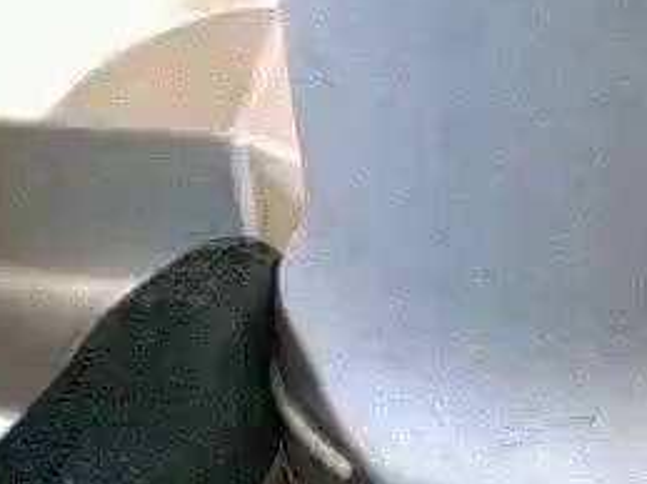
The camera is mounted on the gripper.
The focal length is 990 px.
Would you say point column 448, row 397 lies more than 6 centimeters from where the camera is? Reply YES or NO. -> YES
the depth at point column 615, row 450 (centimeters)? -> 7.6 centimeters, roughly.
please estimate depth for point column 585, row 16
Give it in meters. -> Depth: 0.055 meters.
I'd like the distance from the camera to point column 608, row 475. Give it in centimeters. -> It's roughly 7.6 centimeters from the lens.
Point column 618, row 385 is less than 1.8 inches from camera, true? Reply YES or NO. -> NO
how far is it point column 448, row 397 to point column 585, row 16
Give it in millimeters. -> The distance is about 34 millimeters.
